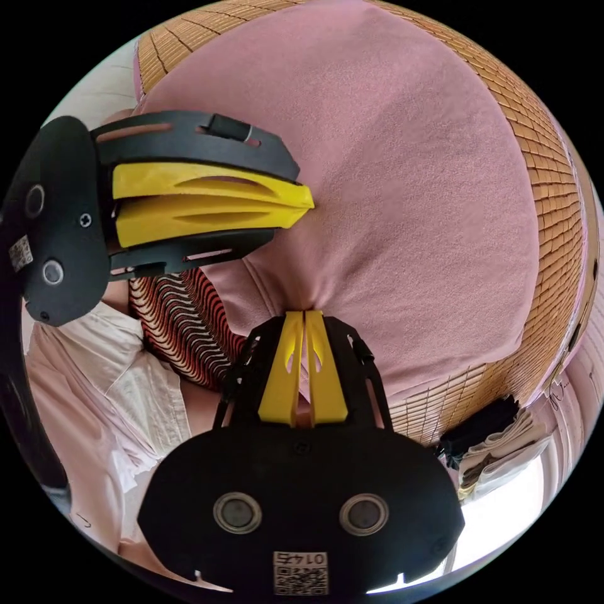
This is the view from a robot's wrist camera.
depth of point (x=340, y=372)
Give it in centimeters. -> About 7.5 centimeters.
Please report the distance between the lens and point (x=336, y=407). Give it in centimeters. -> About 6.1 centimeters.
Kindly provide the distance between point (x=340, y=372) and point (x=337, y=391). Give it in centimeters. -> About 0.9 centimeters.
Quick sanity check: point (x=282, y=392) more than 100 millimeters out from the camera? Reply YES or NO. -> NO.
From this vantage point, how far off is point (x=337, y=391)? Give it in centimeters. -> About 6.7 centimeters.
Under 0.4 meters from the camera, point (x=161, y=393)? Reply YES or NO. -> YES.
